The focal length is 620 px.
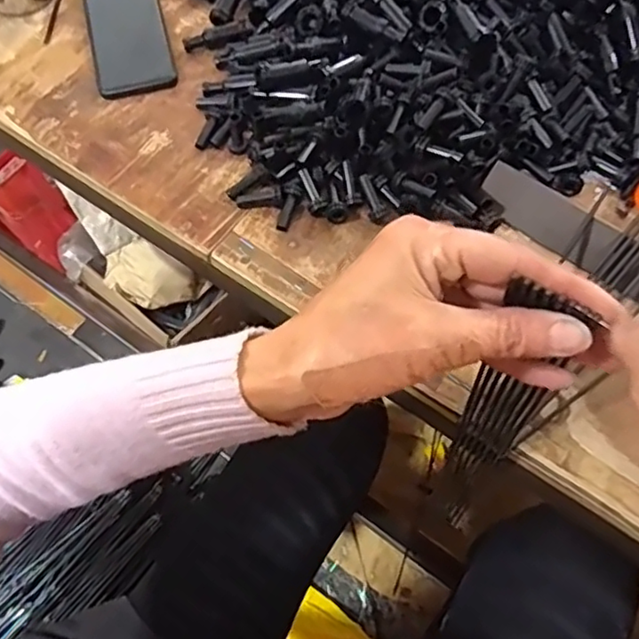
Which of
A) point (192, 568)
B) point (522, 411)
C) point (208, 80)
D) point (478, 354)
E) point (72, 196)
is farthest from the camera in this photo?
point (72, 196)

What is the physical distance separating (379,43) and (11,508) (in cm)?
47.6

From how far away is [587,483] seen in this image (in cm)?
43.0

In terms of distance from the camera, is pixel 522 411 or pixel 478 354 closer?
pixel 478 354

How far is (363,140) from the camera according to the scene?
52.5cm

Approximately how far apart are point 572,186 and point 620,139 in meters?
0.064

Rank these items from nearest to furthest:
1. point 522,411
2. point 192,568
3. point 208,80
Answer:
point 522,411 < point 192,568 < point 208,80

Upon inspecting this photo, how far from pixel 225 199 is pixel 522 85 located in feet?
0.858

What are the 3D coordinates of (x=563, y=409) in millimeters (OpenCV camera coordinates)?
(167, 62, 450)

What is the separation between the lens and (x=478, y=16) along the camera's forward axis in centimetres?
53.5

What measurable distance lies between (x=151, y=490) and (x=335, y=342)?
0.838 metres

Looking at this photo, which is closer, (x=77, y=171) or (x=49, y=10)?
(x=77, y=171)

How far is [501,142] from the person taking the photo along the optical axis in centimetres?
51.8

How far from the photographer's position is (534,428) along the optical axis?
0.445 m

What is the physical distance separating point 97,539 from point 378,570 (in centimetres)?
46.4

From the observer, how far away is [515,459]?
444mm

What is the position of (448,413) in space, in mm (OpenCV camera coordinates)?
(90, 67, 454)

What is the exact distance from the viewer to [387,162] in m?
0.516

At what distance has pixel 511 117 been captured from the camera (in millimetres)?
516

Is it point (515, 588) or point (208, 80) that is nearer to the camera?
point (515, 588)

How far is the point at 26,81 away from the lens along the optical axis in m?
0.569

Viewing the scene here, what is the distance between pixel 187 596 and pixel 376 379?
326mm

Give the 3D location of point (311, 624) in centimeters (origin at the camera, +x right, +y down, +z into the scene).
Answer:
(-1.6, 49.5, 101.9)
